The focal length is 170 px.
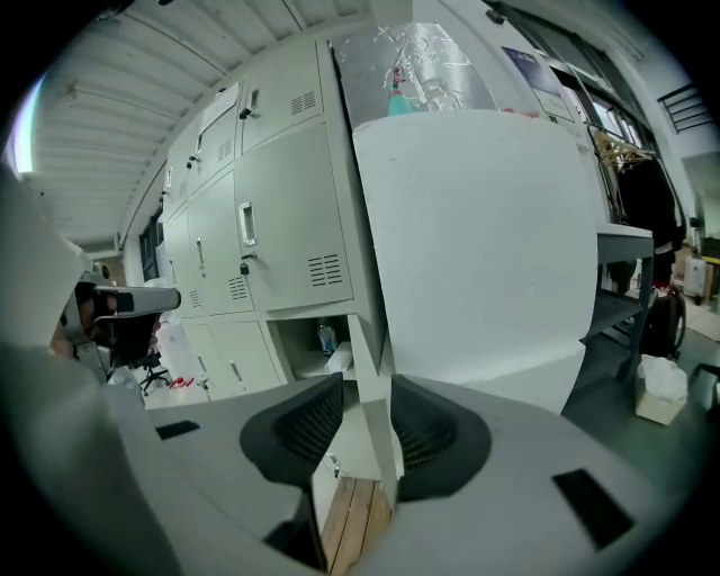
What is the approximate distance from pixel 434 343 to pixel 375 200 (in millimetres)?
271

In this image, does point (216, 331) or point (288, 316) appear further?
point (216, 331)

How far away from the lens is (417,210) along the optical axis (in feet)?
0.822

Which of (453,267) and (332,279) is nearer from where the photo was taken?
(453,267)

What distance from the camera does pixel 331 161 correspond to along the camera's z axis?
309 mm

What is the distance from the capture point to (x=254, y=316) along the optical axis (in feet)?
1.455

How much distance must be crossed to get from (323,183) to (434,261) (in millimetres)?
274

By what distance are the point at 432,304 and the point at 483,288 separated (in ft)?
0.303

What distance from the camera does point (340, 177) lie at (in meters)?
0.313

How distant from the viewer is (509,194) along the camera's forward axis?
0.686 ft

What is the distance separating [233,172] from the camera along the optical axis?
0.367 m

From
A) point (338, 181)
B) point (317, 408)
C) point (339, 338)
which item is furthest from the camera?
point (339, 338)

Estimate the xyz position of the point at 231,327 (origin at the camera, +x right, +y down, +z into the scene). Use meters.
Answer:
(-0.434, 0.122, 0.484)

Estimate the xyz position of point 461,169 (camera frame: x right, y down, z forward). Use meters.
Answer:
(0.164, -0.198, 0.218)

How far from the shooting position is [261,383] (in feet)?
1.691

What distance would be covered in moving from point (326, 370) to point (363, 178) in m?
0.538

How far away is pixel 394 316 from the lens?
29.7cm

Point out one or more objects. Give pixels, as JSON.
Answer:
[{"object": "door", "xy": [363, 362]}]
